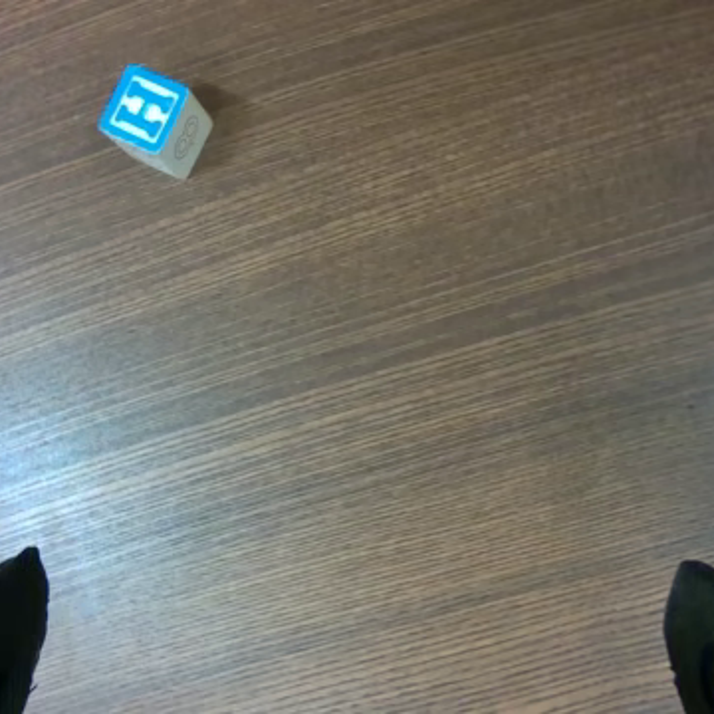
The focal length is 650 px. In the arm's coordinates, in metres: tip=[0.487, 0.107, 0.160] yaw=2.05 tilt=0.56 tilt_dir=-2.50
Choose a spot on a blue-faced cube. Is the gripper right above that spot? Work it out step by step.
Blue-faced cube: pixel (157, 125)
Spot straight below the gripper: (401, 490)
Gap right in the image ≈ -0.097 m
Gap up in the image ≈ 0.146 m
Image right, in the arm's axes = (cos(yaw), sin(yaw)) = (cos(2.05), sin(2.05)) = (-0.461, 0.887)
Image up, in the arm's axes = (-sin(yaw), cos(yaw)) = (-0.887, -0.461)
Move = gap right · image right + gap up · image up = -0.097 · (-0.461, 0.887) + 0.146 · (-0.887, -0.461) = (-0.085, -0.153) m
New position = tip + move = (0.487, 0.107) + (-0.085, -0.153) = (0.402, -0.046) m
Distance to move = √((-0.085)² + (-0.153)²) = 0.175 m
Lined up (within 0.02 m)? 0.175 ≥ 0.02, so no
